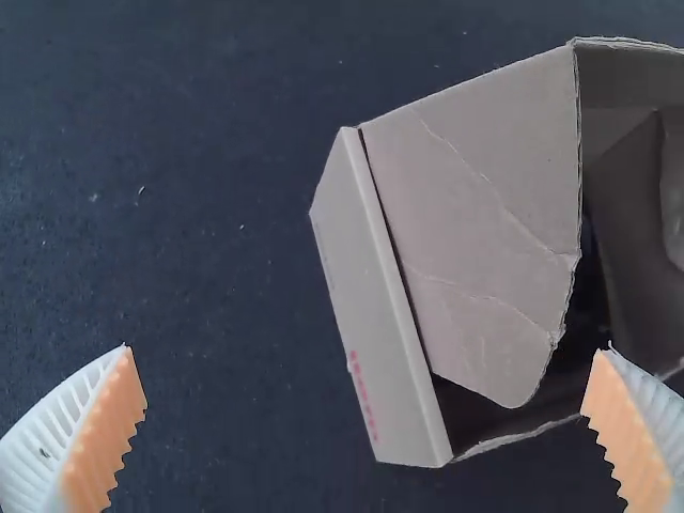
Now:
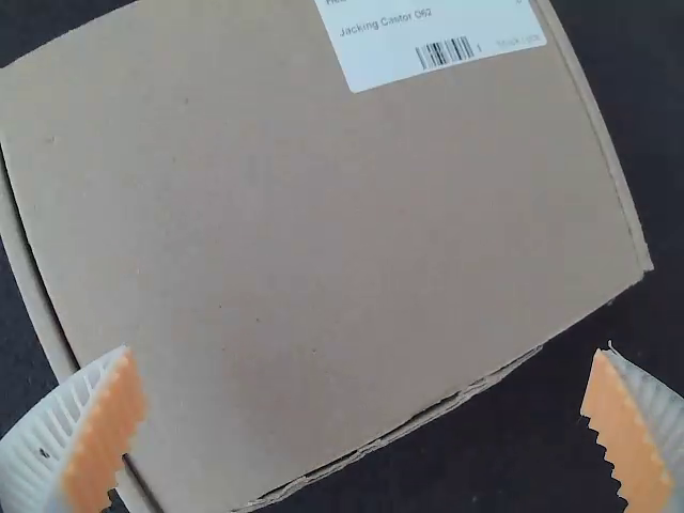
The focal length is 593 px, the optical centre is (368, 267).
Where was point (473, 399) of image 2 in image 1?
hidden
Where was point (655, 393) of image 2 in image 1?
on the gripper
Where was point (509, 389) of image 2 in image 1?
hidden
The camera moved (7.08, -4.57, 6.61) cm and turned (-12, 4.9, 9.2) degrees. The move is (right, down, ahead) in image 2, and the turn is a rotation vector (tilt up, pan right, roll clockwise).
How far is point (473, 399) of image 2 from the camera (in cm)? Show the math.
Match in image 1: hidden, so can't triangulate
Estimated depth: about 25.6 cm
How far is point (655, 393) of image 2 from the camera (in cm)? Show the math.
Match in image 1: it moves with the camera, so can't triangulate
Estimated depth: about 10.4 cm
